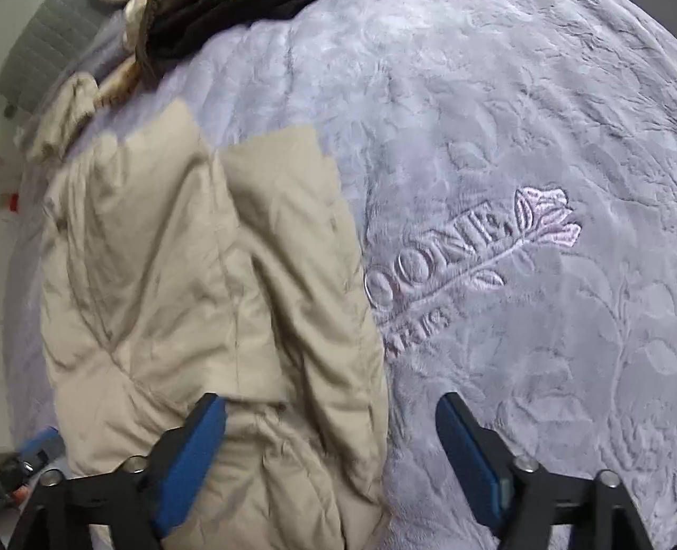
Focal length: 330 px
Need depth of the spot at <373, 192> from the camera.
7.9 in

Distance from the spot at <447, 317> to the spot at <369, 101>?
6.5 in

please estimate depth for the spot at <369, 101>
8.7 in

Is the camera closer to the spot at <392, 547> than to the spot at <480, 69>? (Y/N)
Y

